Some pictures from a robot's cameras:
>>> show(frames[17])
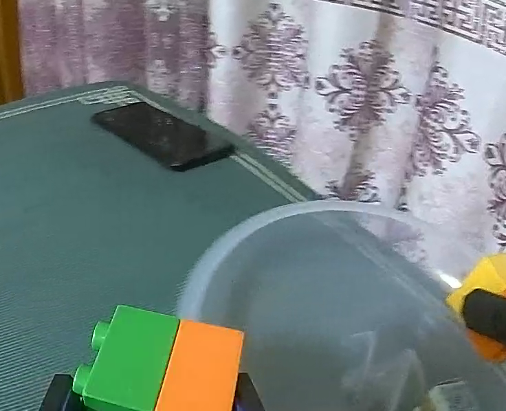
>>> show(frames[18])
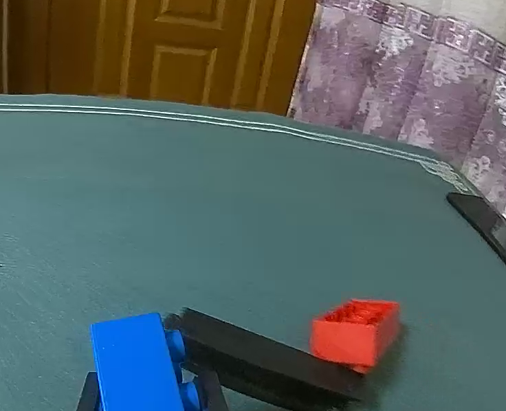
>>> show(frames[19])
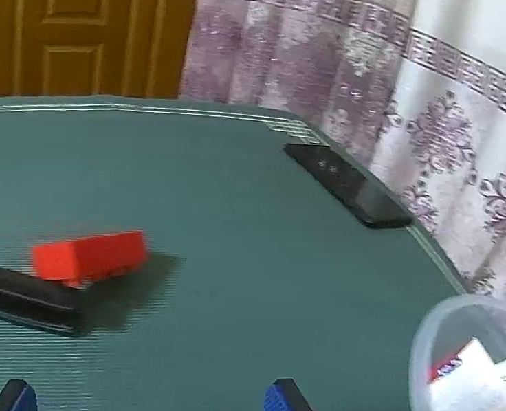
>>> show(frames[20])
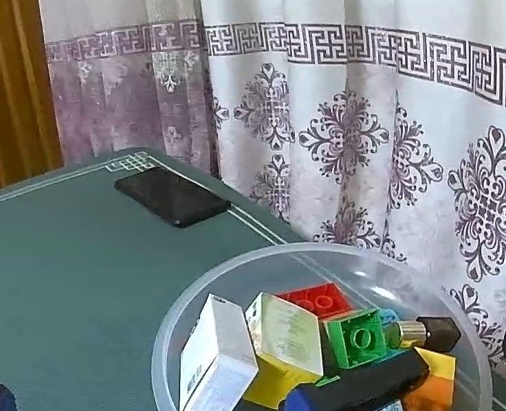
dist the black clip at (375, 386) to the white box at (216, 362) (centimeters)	9
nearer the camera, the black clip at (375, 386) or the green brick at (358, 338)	black clip
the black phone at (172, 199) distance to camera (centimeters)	50
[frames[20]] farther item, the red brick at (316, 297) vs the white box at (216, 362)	red brick
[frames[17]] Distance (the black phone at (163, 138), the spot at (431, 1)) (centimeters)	35
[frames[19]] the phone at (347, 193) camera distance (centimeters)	45
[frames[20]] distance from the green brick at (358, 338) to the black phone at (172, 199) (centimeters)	31
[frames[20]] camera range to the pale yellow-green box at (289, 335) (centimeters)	24
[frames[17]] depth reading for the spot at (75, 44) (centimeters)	63
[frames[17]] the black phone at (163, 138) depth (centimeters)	42
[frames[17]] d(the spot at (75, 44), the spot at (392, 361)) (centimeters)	66
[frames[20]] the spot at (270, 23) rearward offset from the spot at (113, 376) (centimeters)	37
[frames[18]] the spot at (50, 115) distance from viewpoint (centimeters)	39
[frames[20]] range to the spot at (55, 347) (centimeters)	29
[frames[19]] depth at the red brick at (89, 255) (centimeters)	20
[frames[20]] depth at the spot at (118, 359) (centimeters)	28
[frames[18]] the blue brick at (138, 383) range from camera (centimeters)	9
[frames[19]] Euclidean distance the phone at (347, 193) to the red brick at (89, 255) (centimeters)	31
